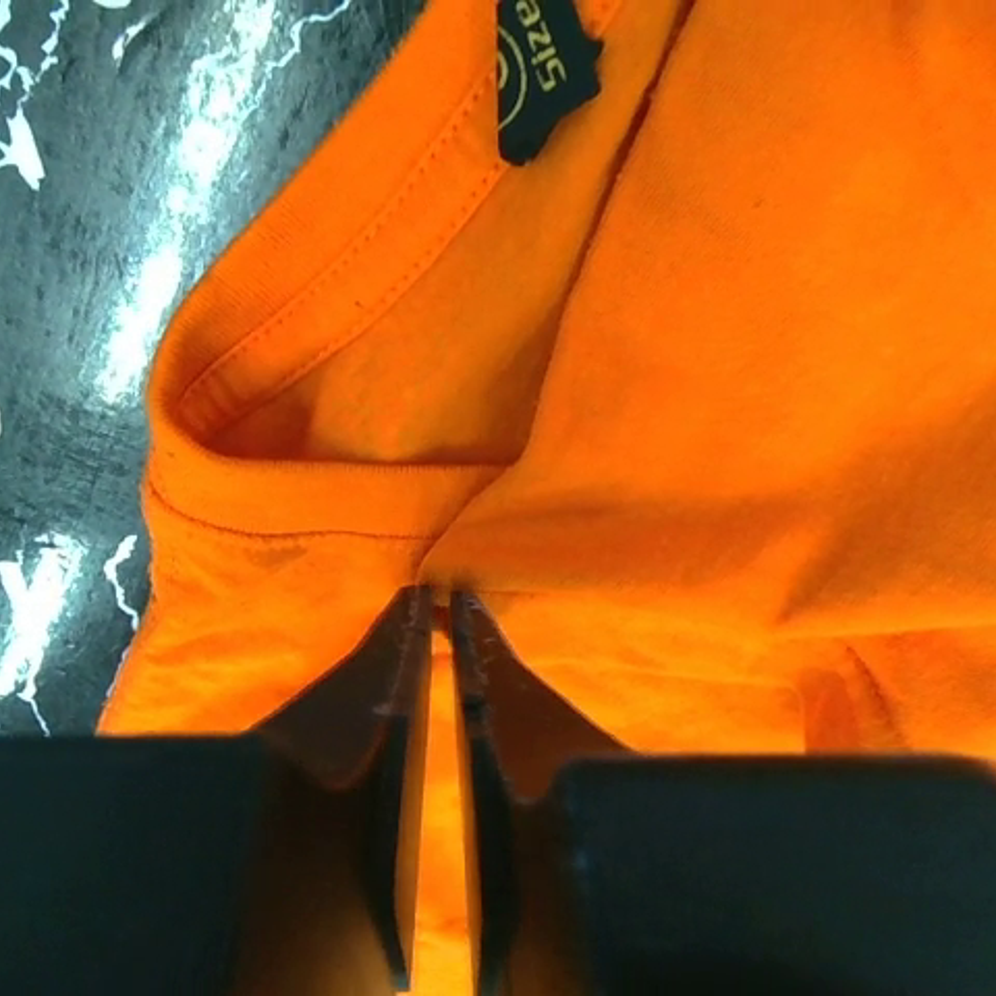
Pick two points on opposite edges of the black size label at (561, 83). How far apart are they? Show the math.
Actual size ≈ 1.2 cm
Endpoints: (501, 83), (598, 83)
Size in the image = 598 - 501 = 97 px
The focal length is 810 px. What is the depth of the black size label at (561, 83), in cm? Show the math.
Depth = focal length · actual size / size in the image = 810 · 1.2 / 97 = 10.0 cm
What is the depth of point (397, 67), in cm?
10.7
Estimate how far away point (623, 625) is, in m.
0.145
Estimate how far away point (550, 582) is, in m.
0.137
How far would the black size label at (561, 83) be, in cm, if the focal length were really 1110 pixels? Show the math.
Depth = focal length · actual size / size in the image = 1110 · 1.2 / 97 = 13.7 cm
